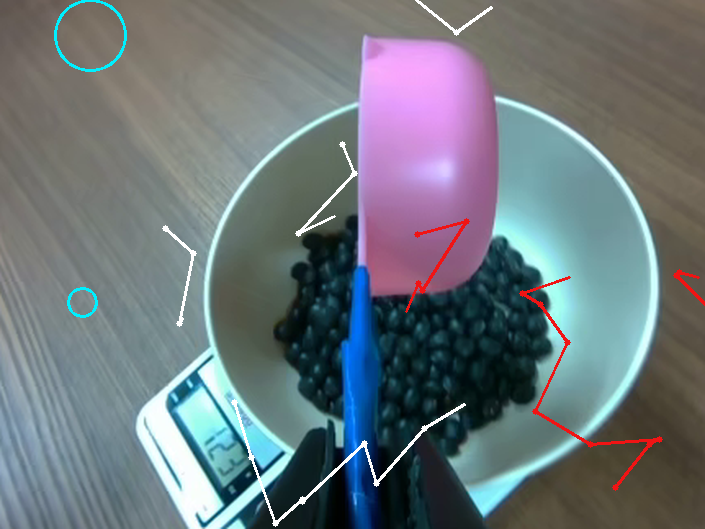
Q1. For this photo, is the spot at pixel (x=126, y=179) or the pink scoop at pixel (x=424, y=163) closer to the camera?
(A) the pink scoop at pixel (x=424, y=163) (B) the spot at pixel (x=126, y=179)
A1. (A)

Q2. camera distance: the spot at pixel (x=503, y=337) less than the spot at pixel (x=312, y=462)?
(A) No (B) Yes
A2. (A)

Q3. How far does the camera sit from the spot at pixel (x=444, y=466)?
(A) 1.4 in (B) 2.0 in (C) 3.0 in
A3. (C)

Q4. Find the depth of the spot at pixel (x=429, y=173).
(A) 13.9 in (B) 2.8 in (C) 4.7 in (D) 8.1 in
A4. (C)

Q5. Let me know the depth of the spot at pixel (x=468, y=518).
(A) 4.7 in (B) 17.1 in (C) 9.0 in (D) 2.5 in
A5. (D)

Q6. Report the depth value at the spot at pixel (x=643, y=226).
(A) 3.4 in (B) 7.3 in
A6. (B)

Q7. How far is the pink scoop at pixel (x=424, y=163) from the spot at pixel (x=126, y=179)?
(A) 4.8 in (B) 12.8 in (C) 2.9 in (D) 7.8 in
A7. (B)

